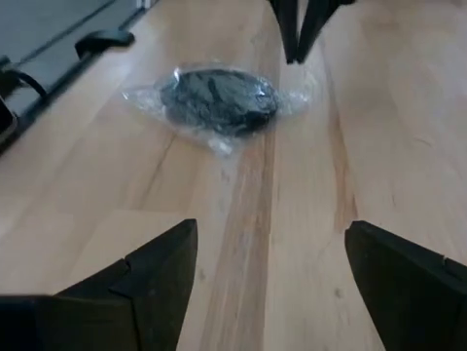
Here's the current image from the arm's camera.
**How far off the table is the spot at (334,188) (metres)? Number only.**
0.000

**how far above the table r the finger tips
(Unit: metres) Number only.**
0.045

